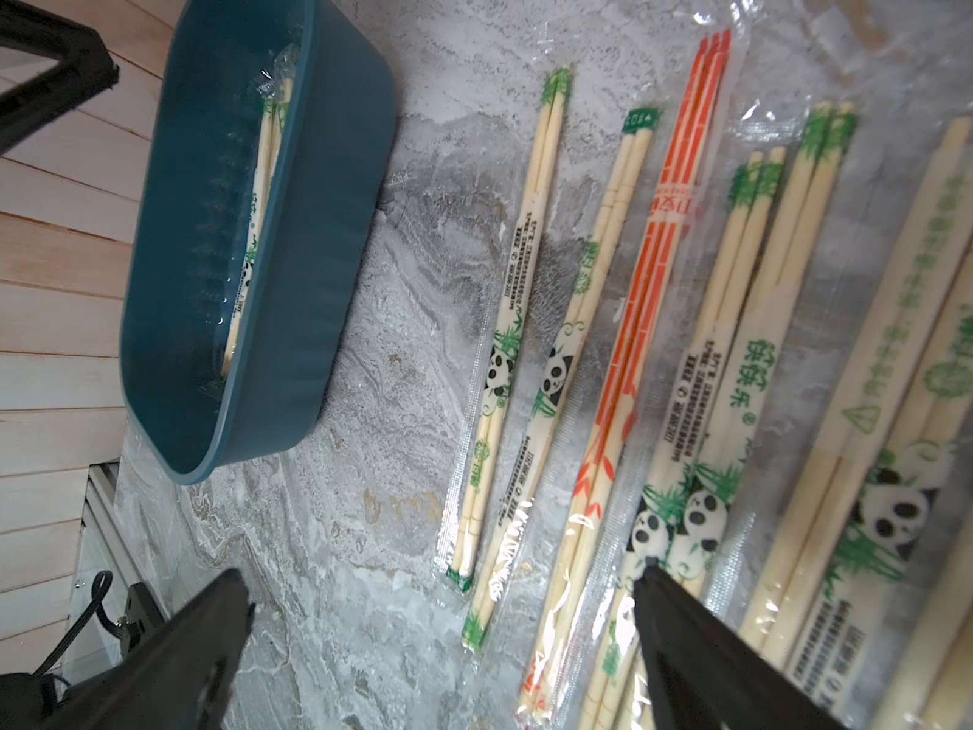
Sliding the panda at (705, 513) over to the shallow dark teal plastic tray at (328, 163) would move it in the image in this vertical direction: up.
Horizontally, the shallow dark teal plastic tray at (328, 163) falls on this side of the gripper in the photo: left
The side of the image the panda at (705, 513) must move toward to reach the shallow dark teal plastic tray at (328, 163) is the left.
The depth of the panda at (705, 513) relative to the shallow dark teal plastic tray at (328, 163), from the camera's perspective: closer.
